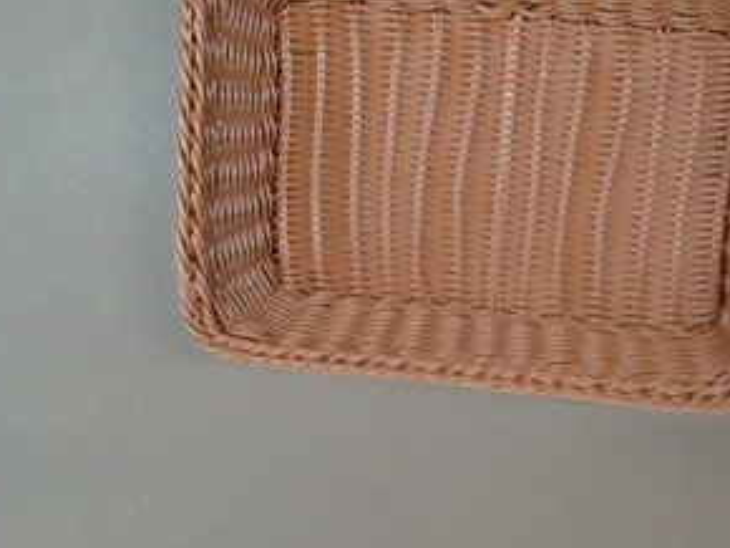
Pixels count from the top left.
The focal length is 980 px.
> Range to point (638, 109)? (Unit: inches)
around 22.0 in
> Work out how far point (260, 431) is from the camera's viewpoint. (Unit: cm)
around 63.4 cm
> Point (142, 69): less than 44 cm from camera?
nope
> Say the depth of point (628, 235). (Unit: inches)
around 22.3 in
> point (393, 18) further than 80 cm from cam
nope
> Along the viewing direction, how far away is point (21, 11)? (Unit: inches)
around 25.3 in
